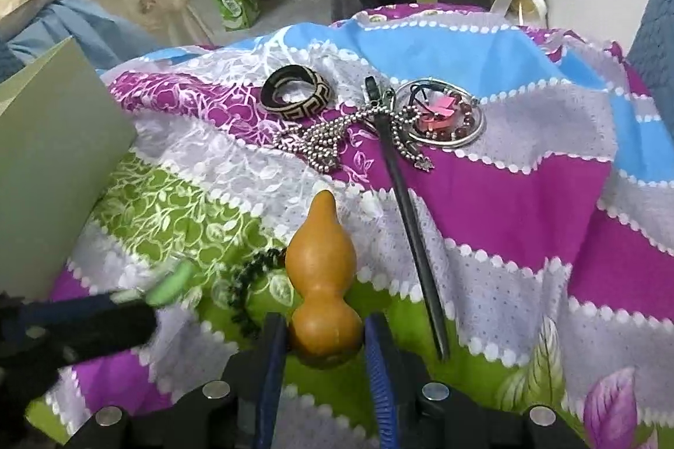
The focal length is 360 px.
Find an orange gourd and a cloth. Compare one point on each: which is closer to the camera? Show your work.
Orange gourd: at (320, 284), depth ~ 13.3 cm
Cloth: at (527, 204), depth ~ 17.3 cm
Compare the depths: 13.3 < 17.3
Closer: orange gourd
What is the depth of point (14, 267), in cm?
15.6
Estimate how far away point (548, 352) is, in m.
0.106
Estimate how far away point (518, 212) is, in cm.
17.3
